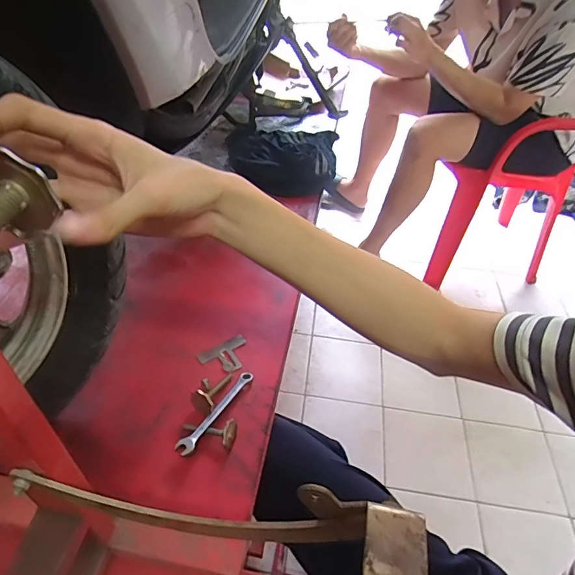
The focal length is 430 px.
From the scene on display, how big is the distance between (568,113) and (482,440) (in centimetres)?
88.8

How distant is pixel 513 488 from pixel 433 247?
0.795 metres

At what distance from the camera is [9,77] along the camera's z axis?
0.366 m

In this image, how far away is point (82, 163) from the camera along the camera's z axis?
0.890 feet

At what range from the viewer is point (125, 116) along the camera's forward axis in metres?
0.498

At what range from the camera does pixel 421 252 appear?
154.2 centimetres

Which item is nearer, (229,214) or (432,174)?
(229,214)

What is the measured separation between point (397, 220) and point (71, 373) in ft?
3.777

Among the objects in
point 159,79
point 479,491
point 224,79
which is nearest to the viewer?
point 159,79

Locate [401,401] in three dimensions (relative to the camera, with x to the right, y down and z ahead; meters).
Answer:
(0.296, 0.296, 1.128)

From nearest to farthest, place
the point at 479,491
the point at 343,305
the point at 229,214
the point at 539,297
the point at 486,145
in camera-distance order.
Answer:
the point at 229,214, the point at 343,305, the point at 479,491, the point at 486,145, the point at 539,297

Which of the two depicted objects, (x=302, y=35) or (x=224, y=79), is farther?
(x=302, y=35)

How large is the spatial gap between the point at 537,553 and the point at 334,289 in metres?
0.883

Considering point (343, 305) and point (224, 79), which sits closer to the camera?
point (343, 305)

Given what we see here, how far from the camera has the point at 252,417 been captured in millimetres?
543

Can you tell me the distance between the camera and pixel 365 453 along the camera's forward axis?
1.066 metres

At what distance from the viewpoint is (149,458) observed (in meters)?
0.496

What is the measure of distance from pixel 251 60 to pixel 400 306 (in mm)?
608

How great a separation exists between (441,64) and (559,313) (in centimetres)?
103.6

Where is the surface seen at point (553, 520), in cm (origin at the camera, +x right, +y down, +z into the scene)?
(58.4, 51.0, 95.4)

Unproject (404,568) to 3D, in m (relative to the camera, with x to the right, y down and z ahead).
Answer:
(0.055, 0.132, 0.204)

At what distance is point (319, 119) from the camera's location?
1.205 m

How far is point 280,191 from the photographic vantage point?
928 millimetres
